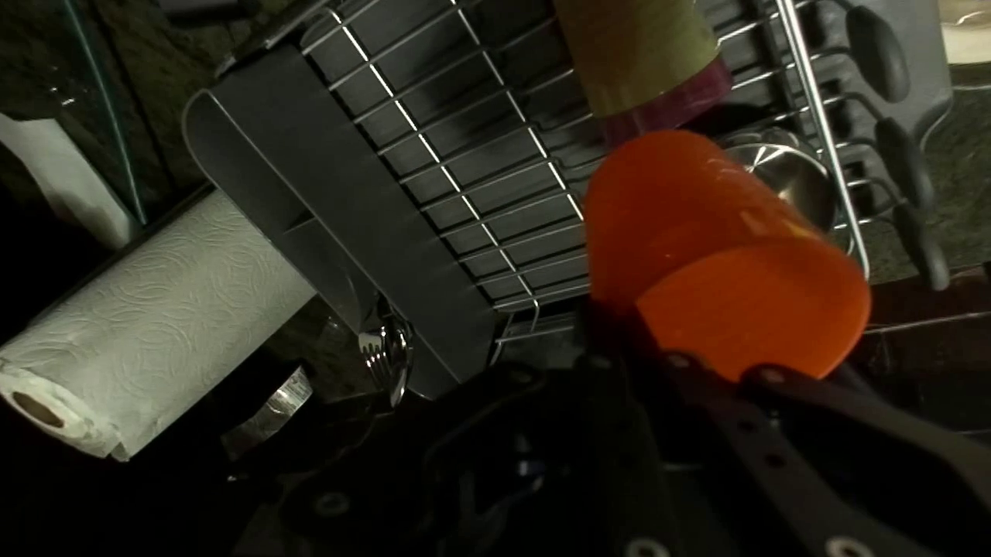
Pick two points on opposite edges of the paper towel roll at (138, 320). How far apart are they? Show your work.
True size ~ 12.7 cm
Edge pixels: (100, 275), (202, 395)
Apparent size = sqrt((202 - 100)**2 + (395 - 275)**2) = 157 px
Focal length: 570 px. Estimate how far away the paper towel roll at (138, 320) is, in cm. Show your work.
Depth = focal length * true size / apparent size = 570 * 12.7 / 157 = 46.1 cm
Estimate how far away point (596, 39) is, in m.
0.30
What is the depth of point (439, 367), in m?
0.47
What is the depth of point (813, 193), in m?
0.33
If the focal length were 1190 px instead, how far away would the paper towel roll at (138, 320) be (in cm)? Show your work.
Depth = focal length * true size / apparent size = 1190 * 12.7 / 157 = 96.3 cm
